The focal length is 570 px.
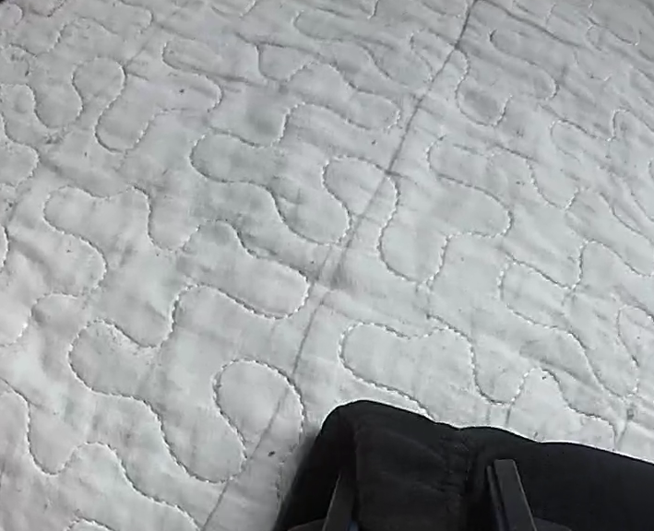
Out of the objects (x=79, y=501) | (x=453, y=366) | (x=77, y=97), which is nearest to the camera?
(x=79, y=501)

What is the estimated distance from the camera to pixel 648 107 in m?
0.189

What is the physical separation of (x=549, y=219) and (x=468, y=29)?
0.078 metres

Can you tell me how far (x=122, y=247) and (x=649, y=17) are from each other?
0.772 feet

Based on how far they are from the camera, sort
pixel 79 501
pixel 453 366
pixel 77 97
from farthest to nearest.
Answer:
1. pixel 77 97
2. pixel 453 366
3. pixel 79 501

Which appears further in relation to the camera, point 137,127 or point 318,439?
point 137,127

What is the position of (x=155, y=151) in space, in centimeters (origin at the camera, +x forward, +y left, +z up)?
(15.7, 5.0, 3.3)

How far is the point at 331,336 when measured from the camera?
139mm

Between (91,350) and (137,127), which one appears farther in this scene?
(137,127)

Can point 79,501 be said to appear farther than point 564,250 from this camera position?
No

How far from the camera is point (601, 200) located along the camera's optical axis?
0.551ft

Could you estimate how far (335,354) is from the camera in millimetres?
138

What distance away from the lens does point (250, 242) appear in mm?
148

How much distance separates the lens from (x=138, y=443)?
0.412 ft

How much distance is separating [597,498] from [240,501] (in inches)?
3.50

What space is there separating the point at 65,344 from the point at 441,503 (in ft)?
0.327

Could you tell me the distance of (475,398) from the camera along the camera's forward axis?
0.138 m

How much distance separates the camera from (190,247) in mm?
146

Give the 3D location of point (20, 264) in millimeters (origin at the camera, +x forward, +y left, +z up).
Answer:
(141, 85, 3)

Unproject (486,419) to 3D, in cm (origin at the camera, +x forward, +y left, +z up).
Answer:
(13.6, -4.0, -3.9)

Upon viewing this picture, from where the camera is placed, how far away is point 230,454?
0.126 meters

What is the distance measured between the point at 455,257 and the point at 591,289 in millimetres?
44

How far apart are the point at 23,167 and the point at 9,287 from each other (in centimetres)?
3.7
